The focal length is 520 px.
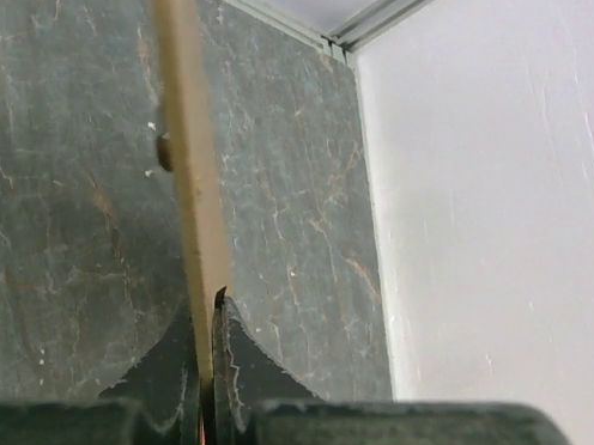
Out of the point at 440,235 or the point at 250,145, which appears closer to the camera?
the point at 250,145

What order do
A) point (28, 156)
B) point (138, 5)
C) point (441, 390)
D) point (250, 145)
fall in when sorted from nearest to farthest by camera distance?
point (28, 156) → point (138, 5) → point (250, 145) → point (441, 390)

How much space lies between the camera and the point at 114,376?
1.215 feet

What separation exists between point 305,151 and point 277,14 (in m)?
0.181

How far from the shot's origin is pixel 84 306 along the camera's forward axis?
36.8cm

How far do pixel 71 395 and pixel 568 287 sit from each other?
1.538 ft

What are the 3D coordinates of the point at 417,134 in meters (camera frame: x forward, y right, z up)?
(0.690, 0.147, 0.110)

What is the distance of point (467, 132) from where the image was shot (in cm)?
64.4

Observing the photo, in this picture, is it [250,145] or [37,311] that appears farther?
[250,145]

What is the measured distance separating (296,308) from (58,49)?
32.8cm

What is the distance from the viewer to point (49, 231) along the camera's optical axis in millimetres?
364

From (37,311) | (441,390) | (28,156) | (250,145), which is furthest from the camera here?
(441,390)

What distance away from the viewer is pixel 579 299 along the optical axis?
536 millimetres

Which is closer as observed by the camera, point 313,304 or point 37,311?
point 37,311

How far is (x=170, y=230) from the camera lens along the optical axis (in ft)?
1.460

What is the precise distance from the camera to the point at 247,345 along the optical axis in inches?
3.99

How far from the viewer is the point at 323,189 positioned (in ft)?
2.037

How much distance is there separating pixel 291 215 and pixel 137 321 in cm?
22.4

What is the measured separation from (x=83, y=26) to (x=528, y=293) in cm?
50.3

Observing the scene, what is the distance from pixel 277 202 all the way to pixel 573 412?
13.59 inches

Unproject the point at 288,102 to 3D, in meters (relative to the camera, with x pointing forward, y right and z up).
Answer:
(0.615, -0.013, 0.139)

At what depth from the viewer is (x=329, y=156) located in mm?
646

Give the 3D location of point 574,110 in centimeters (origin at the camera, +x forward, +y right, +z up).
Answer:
(57.3, 27.3, 11.1)
